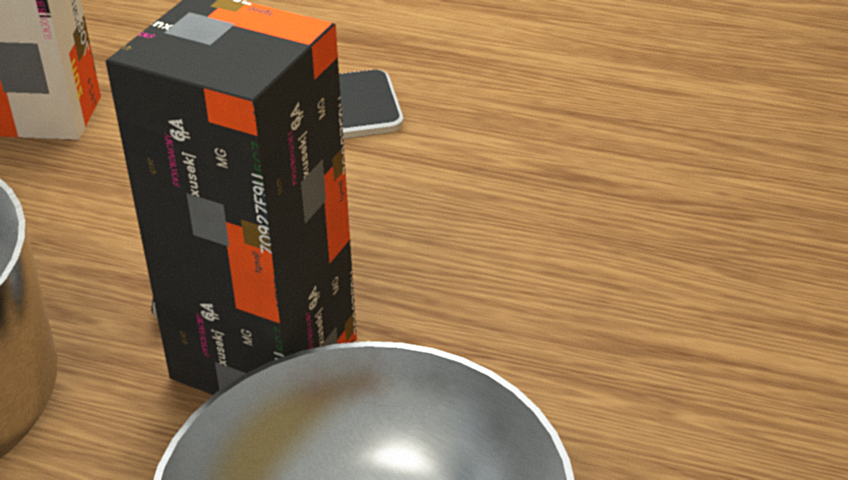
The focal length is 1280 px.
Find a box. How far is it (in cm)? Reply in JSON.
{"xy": [238, 184], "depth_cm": 57.0}
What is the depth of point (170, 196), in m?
0.597
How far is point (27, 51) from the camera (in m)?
0.820
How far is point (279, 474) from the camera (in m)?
0.620
